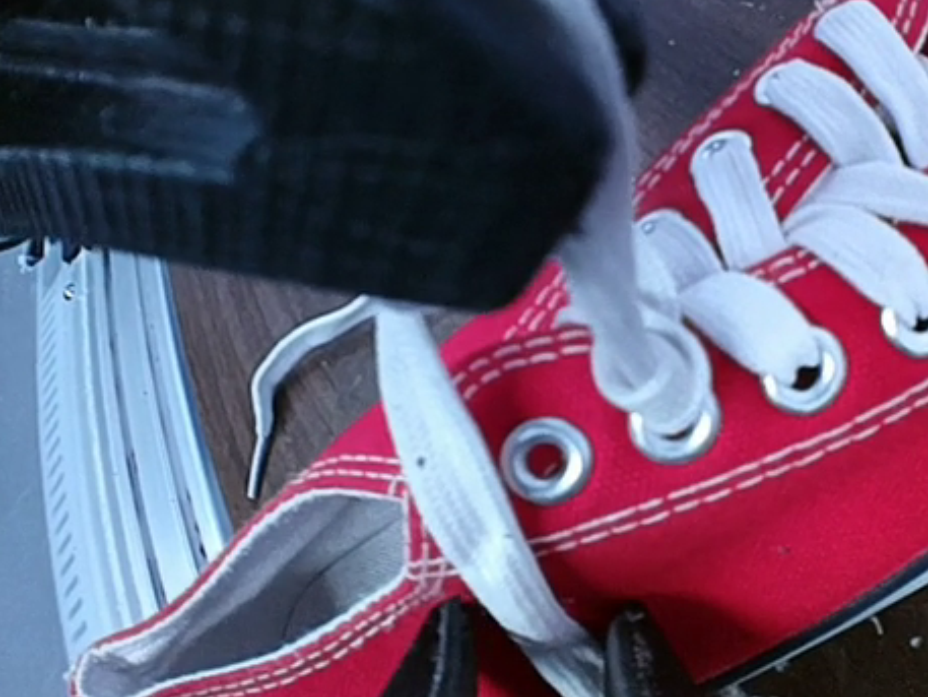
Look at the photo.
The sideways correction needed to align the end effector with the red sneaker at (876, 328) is 3.8 centimeters right.
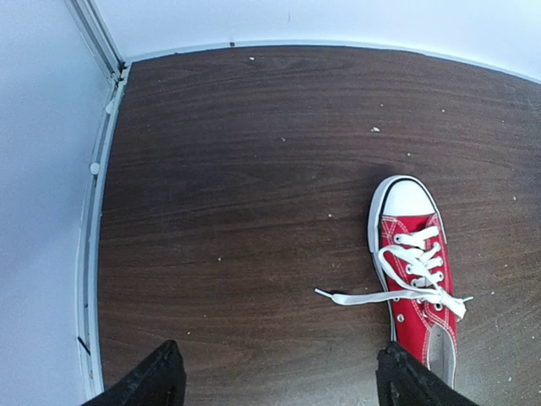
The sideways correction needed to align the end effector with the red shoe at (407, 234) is 12.5 centimeters right.
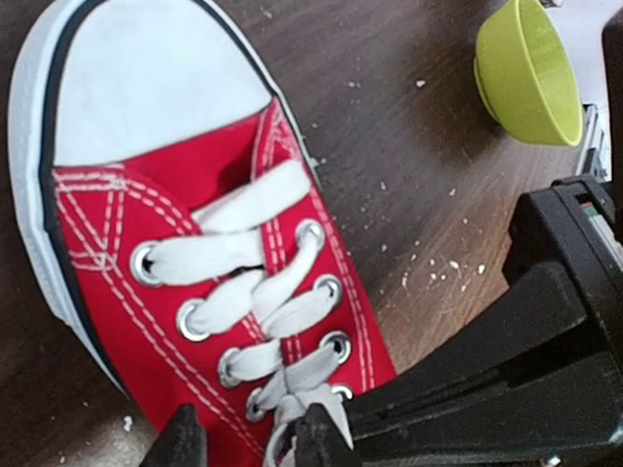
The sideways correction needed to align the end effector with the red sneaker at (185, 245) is 1.5 centimeters left.
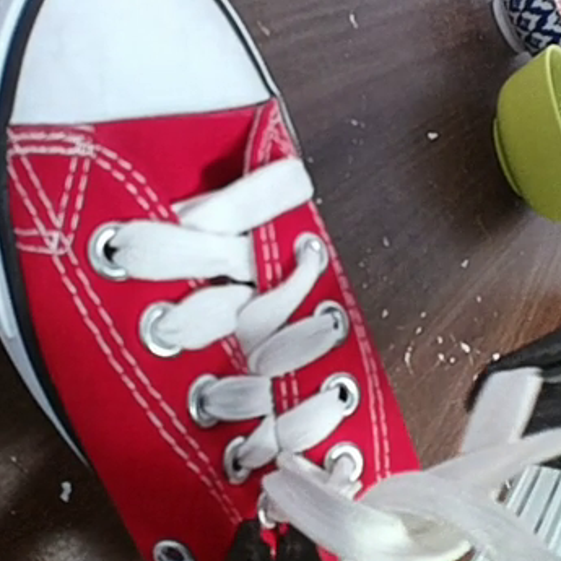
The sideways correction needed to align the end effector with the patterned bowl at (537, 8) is 17.8 centimeters right.
